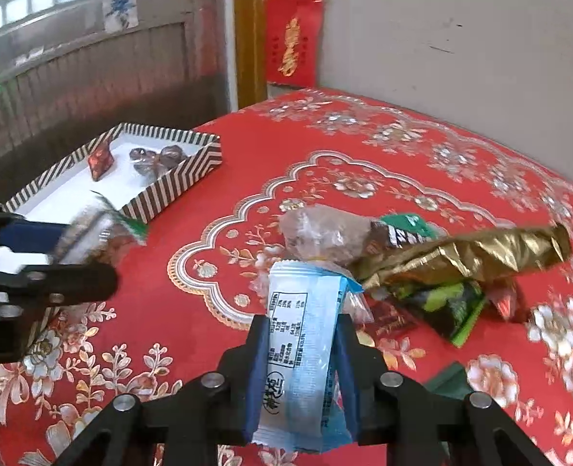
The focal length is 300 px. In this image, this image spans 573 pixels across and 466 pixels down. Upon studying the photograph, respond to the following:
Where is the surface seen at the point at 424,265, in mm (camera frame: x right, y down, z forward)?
(96, 22, 190)

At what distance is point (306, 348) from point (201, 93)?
0.751 m

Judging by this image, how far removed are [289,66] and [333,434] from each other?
779 millimetres

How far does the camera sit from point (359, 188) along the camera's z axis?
13.07 inches

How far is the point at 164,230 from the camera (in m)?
0.281

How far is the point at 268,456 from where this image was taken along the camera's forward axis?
0.446 feet

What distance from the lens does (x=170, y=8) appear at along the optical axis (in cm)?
48.4

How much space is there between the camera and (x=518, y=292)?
172 millimetres

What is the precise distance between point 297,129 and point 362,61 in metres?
0.299

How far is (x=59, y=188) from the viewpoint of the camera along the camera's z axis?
35.1 cm

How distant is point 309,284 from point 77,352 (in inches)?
7.71

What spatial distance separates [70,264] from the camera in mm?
109

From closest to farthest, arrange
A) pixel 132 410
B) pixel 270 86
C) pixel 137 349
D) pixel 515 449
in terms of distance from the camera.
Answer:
1. pixel 515 449
2. pixel 132 410
3. pixel 137 349
4. pixel 270 86

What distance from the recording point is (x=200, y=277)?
0.777 feet

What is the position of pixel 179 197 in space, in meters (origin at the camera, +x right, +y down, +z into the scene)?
(-0.121, -0.041, 0.321)

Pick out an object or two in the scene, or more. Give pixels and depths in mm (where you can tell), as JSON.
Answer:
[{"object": "green packet", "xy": [446, 307], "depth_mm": 184}, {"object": "striped box", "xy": [170, 186], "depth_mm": 300}, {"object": "table", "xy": [559, 214]}, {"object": "gold wrapper", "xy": [461, 253], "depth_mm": 178}, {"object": "light blue packet", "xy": [301, 340], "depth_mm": 107}]

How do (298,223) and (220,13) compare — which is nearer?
(298,223)
